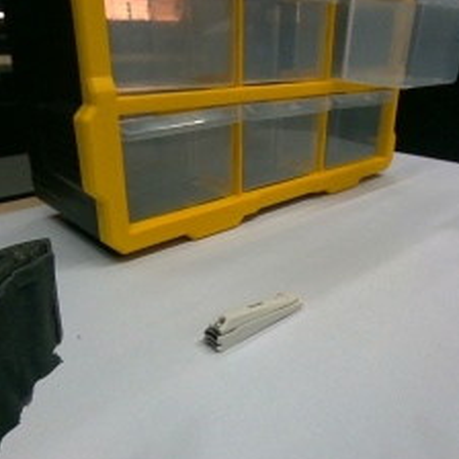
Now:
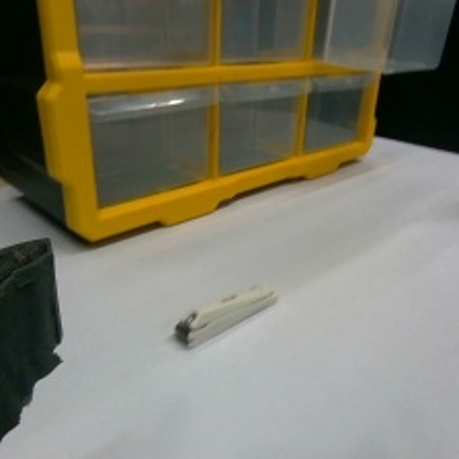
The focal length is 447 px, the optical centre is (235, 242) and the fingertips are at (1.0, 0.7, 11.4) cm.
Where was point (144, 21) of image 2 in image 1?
[170, 48]
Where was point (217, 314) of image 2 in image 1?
[245, 320]
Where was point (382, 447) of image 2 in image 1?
[398, 452]
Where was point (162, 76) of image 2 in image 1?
[189, 97]
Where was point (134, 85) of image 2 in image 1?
[162, 106]
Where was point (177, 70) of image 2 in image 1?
[202, 91]
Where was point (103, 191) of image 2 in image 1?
[134, 207]
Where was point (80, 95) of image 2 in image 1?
[114, 116]
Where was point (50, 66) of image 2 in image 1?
[86, 91]
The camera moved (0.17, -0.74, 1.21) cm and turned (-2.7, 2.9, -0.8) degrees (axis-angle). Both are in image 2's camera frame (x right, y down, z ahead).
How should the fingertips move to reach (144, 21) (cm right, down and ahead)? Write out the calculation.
In image 1: (170, 48)
Lens distortion: small
Corrected for the turn = (170, 48) rotated by (2.7, -2.9, 0.8) degrees = (148, 20)
Disparity in x = 148 - 144 = 4 px, too small to triangulate
Depth by eye: about 30.5 cm
Right of the camera: about -6.3 cm
Down from the camera: about -15.2 cm
Offset = (right, down, depth) - fingertips = (-6.3, -15.2, 30.5) - (1.0, 0.7, 11.4) = (-7.3, -15.9, 19.1) cm
Would the fingertips close on that exact spot? no
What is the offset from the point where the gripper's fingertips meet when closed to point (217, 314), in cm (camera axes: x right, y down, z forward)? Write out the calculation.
In image 1: (245, 320)
Lens distortion: small
Corrected for the turn = (245, 320) rotated by (2.7, -2.9, 0.8) degrees = (221, 298)
Disparity in y = 298 - 314 = -16 px
Pixels from centre = 298 - 242 = 56 px
Depth = (focal length * move down - pixels from centre * move ahead) / disparity = (447 * (-0.74) - 56 * 1.21) / (-16) = (-330.78 - 67.76) / (-16) = -398.54 / (-16) = 24.9 cm
Right of the camera = (x - centre x) * depth / focal length = (217 - 235) * 24.9 / 447 = -1.0 cm
Down from the camera = (y - centre y) * depth / focal length = (314 - 242) * 24.9 / 447 = 4.0 cm
Offset = (right, down, depth) - fingertips = (-1.0, 4.0, 24.9) - (1.0, 0.7, 11.4) = (-2.0, 3.3, 13.5) cm
Would the fingertips close on that exact spot? no
